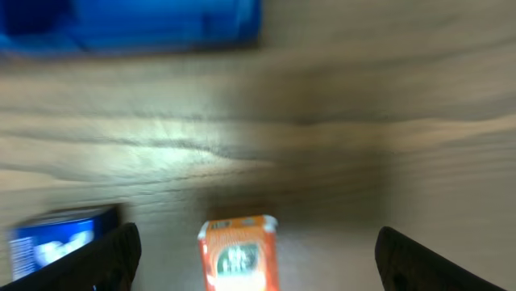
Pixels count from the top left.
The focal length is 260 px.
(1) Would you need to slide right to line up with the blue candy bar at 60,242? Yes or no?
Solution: no
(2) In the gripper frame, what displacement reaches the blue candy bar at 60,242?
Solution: left by 9.2 cm, down by 2.1 cm, forward by 1.3 cm
